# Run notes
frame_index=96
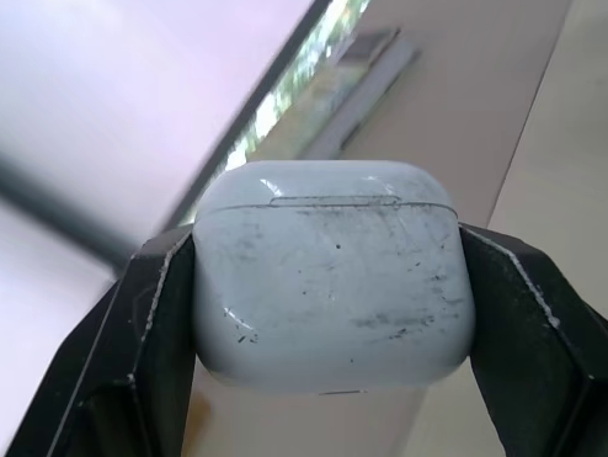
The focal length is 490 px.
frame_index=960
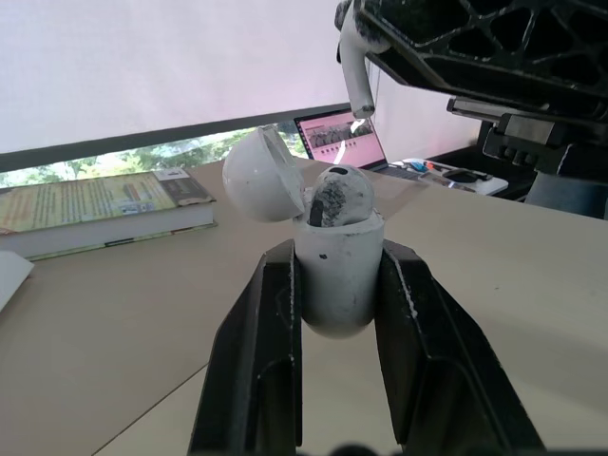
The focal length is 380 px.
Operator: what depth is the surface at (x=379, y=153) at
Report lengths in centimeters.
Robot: Around 121.1 cm.
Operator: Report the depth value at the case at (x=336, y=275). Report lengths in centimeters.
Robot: 7.8 cm or so.
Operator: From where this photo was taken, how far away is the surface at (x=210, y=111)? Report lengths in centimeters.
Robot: About 82.4 cm from the camera.
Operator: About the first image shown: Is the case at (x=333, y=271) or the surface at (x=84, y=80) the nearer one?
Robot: I'd say the case at (x=333, y=271).
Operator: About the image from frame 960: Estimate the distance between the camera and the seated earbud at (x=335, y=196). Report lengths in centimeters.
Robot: It's about 8.0 cm away.
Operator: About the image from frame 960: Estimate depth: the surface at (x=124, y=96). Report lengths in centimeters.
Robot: 67.4 cm or so.
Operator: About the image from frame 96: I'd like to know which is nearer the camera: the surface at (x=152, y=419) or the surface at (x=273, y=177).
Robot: The closer one is the surface at (x=152, y=419).
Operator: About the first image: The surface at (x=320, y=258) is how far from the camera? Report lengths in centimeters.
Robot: Around 8.3 cm.
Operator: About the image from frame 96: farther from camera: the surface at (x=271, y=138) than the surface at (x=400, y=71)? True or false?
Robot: True.
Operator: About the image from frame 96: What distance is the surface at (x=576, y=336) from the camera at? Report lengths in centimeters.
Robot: Looks like 6.5 cm.
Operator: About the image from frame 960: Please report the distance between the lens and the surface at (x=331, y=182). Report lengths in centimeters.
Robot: Roughly 8.1 cm.
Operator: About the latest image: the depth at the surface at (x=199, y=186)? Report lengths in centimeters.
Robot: Depth: 48.1 cm.
